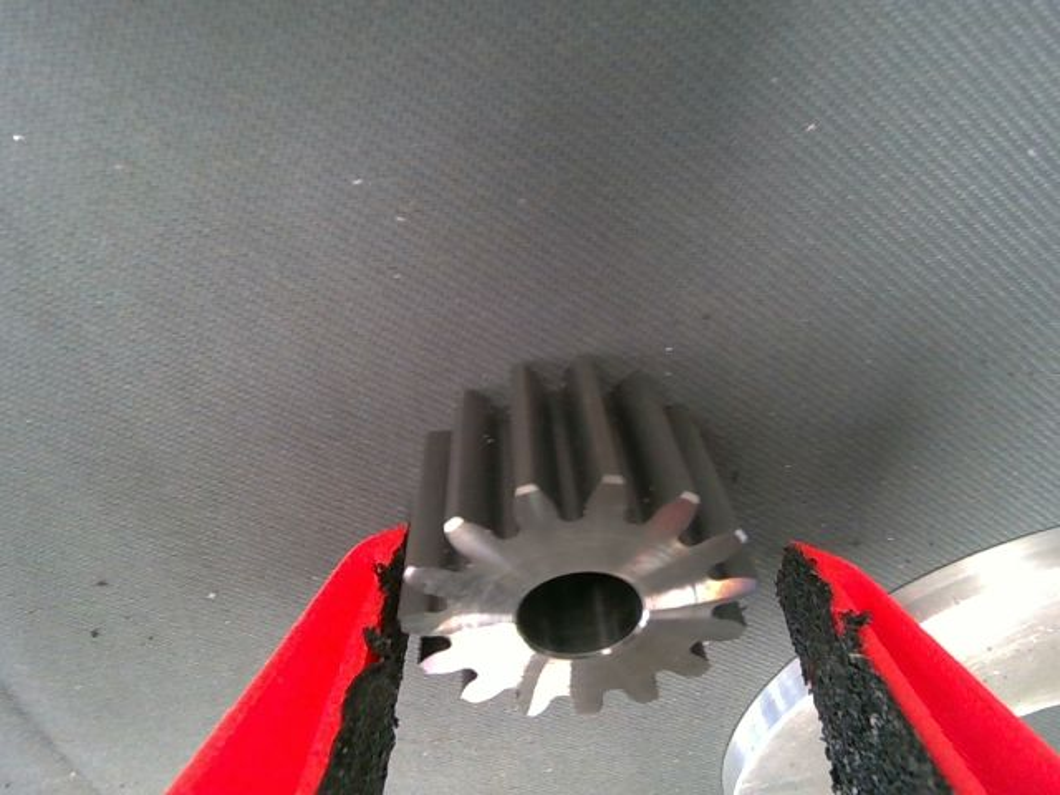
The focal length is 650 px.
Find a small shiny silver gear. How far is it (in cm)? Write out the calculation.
Position in the image: (575, 555)
Edges: (414, 508), (753, 575)
Span in pixels = √((753 − 414)² + (575 − 508)²) = 346 px
Actual span ≈ 4.1 cm
Distance = focal length × actual span ÷ span in pixels = 650 × 4.1 ÷ 346 = 7.7 cm
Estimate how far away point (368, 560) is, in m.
0.087
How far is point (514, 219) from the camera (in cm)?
7.2
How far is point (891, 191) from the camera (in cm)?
7.4
